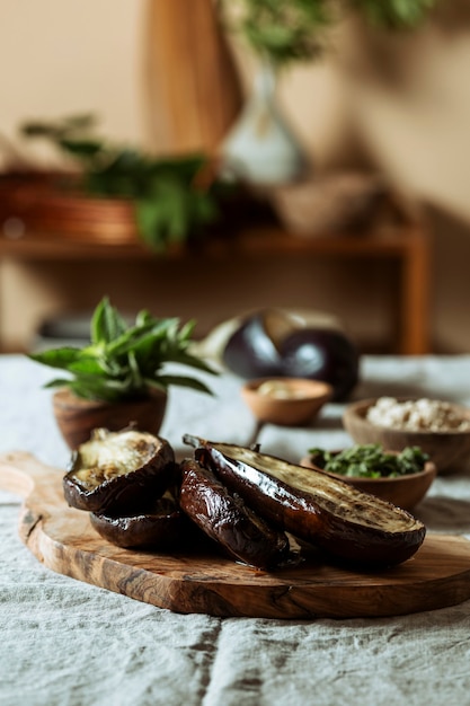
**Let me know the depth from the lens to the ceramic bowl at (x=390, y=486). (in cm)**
~124.0 cm

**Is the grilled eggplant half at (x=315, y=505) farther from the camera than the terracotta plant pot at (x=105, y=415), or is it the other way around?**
the terracotta plant pot

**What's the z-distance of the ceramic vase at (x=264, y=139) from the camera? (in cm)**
~262.2 cm

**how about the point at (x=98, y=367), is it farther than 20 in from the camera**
yes

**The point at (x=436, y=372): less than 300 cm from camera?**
yes

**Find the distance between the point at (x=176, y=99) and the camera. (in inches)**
~108.1 in

